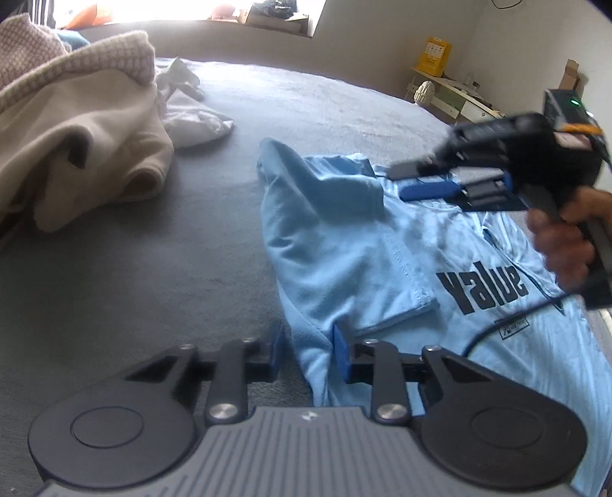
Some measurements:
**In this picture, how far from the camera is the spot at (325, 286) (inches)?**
Roughly 7.3in.

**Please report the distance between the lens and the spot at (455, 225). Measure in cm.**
Roughly 32.6cm.

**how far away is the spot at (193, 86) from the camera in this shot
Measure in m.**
Roughly 0.417m.

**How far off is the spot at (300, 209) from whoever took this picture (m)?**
Roughly 0.227m.

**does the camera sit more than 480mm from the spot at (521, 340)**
No.

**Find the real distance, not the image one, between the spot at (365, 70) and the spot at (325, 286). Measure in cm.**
Roughly 184.6cm.

